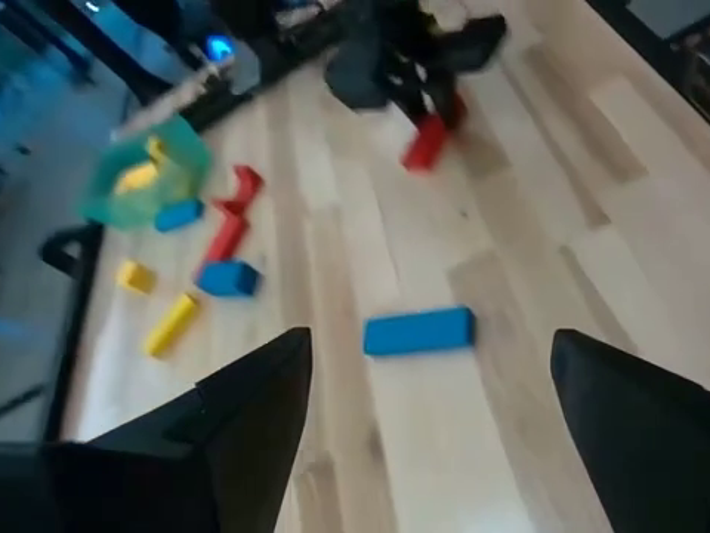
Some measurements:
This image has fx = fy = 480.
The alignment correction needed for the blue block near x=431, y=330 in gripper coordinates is 2.1 cm right and 11.5 cm down.
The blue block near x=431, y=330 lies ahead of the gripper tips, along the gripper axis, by 23.8 cm.
